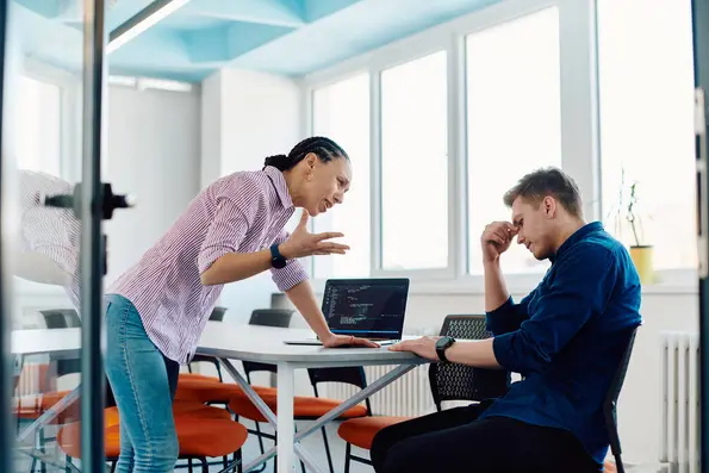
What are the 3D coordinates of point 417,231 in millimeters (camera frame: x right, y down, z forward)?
(441, -33, 5957)

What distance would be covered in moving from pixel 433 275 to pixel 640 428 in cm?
188

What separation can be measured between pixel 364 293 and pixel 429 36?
3148mm

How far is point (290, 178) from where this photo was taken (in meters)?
2.45

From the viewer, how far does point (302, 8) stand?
18.8 feet

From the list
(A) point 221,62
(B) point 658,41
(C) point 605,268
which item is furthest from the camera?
(A) point 221,62

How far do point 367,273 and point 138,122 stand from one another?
2.26 meters

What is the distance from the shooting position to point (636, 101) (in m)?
4.44

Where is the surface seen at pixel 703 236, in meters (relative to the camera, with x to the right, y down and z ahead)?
(0.63, 0.00, 1.53)

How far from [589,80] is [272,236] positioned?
104 inches

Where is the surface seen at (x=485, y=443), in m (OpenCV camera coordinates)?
(0.32, 0.51, 2.09)

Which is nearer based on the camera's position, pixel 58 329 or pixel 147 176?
pixel 58 329

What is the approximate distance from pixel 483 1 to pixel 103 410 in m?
4.41

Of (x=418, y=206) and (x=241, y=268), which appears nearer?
(x=241, y=268)

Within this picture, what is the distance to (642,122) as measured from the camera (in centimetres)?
440

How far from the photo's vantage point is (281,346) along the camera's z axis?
2.68 metres

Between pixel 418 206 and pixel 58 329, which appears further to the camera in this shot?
pixel 418 206

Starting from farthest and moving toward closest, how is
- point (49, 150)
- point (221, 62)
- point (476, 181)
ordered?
point (221, 62), point (476, 181), point (49, 150)

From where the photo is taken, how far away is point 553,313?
2.06 metres

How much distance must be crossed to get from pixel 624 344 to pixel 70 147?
1441 millimetres

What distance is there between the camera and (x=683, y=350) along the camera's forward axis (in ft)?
12.1

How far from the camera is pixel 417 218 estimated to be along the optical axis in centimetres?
596

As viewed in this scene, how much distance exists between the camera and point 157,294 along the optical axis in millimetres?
2171
